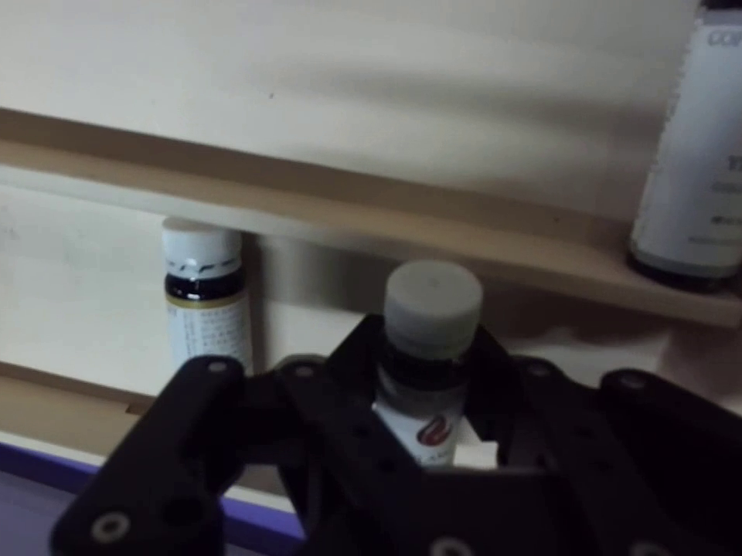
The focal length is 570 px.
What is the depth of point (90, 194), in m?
0.148
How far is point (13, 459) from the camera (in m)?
0.226
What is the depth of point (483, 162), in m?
0.149
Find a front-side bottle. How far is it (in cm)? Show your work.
Location: (431, 286)
Edges: (379, 355), (467, 368)
Size in the image = sqrt((467 - 379)^2 + (368 - 355)^2) = 89 px
Real size ≈ 2.1 cm
Depth = focal length * real size / size in the image = 570 * 2.1 / 89 = 13.4 cm
